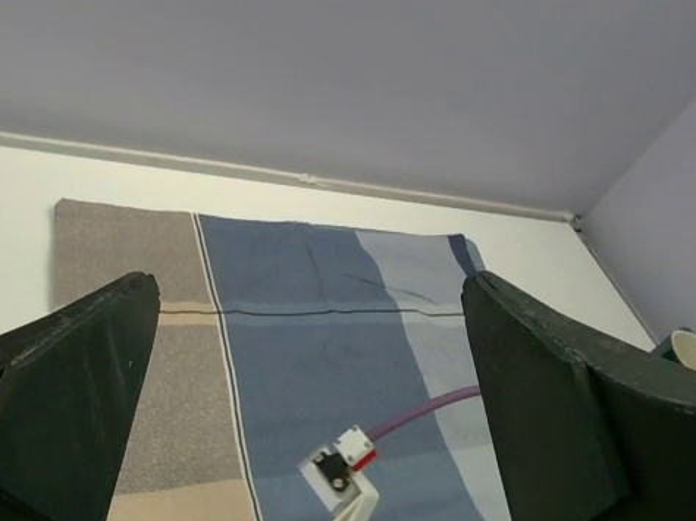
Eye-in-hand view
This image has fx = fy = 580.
Figure out whether the cloth at (304,332) lies left or right of the hand.

That's left.

Is the gripper going to be short of the cloth at (304,332) even after moving 0.4 m in the direction it points?

No

